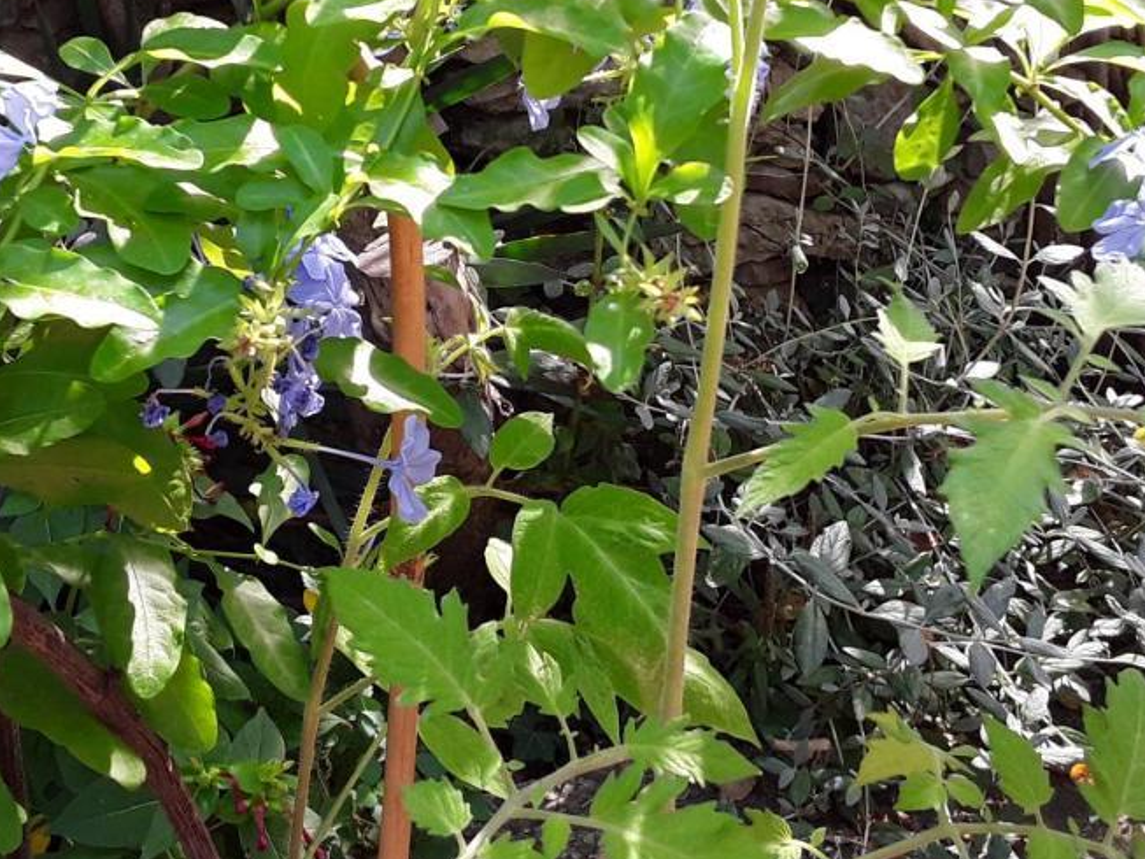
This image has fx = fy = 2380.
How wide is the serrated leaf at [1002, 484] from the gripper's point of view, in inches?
about 1.3 in
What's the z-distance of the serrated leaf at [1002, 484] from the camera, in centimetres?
about 77.5 cm
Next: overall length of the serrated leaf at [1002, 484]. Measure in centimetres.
about 5.9 cm
